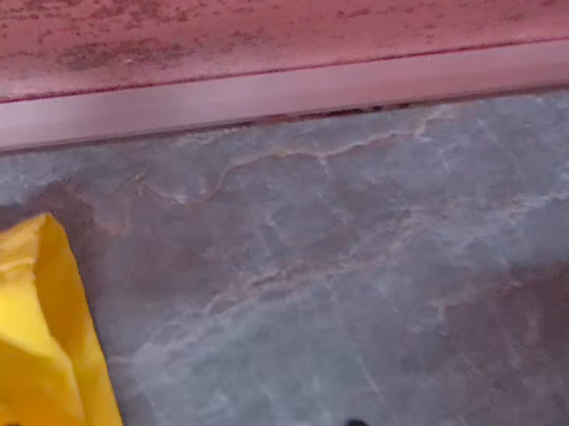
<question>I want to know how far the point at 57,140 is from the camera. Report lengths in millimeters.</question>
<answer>About 192 mm from the camera.</answer>
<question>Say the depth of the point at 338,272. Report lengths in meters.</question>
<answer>Around 0.203 m.</answer>
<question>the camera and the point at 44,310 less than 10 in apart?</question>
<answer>Yes</answer>
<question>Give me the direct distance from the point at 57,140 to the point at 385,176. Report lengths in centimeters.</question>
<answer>Around 12.8 cm.</answer>
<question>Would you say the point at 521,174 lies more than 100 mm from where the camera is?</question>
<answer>Yes</answer>
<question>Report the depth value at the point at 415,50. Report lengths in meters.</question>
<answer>That's 0.241 m.</answer>
